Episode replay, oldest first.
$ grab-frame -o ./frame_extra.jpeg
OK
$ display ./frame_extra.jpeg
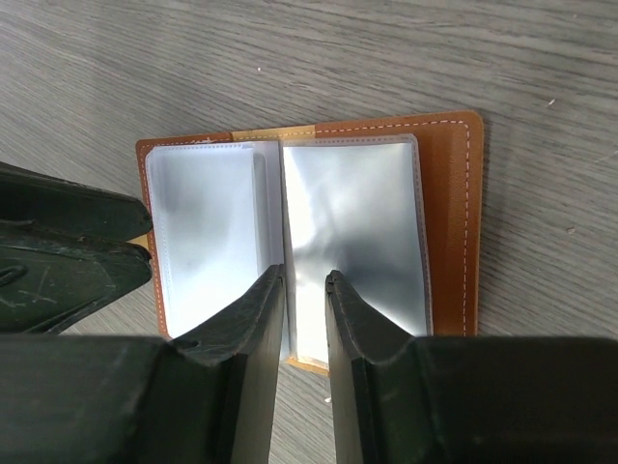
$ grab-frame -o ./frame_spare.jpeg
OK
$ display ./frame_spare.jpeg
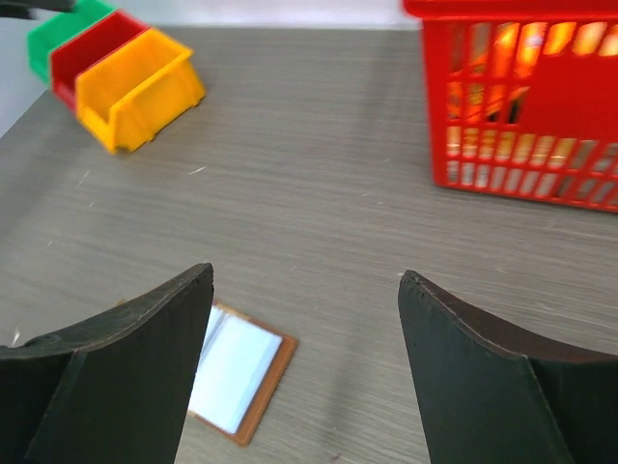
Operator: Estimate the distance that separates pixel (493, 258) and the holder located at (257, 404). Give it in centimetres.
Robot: 26.3
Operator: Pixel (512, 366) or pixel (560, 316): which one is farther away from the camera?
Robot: pixel (560, 316)
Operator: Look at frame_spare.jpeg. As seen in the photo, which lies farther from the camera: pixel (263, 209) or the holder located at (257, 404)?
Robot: pixel (263, 209)
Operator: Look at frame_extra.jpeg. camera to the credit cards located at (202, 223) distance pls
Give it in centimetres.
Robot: 16.8
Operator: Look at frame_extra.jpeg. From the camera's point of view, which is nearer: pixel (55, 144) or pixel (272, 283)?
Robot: pixel (272, 283)
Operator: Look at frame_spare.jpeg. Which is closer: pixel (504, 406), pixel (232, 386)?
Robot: pixel (504, 406)
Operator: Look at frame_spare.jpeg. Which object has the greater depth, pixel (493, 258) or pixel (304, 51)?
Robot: pixel (304, 51)
